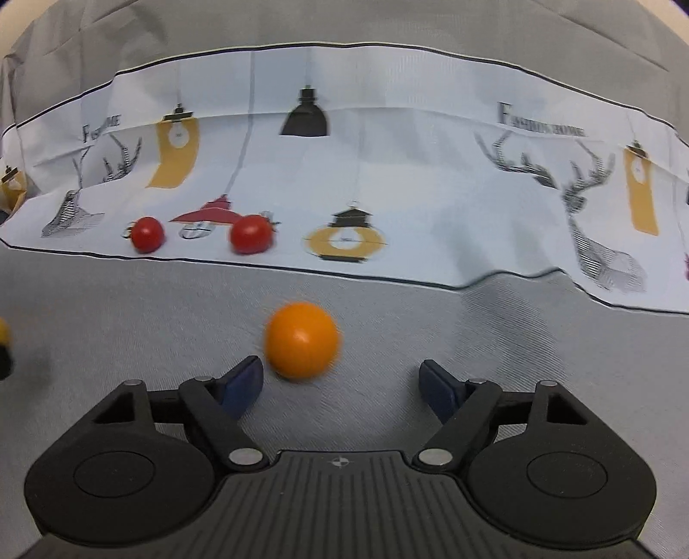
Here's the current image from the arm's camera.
**Question:** Next: pixel (551, 269) or pixel (580, 148), which is closer to the camera?
**Answer:** Pixel (551, 269).

**Question:** Work out whether pixel (517, 400) or the orange at (301, 339) is the more distant one.
**Answer:** The orange at (301, 339).

**Question:** How far is pixel (329, 170) from where the picture was taken? Round it.
**Answer:** 32 centimetres.

**Question:** Could you estimate how far pixel (184, 273) is from the camera? Round it.
**Answer:** 22 centimetres.

**Question:** Which is further into the scene, pixel (550, 282) or pixel (580, 121)?
**Answer:** Pixel (580, 121).

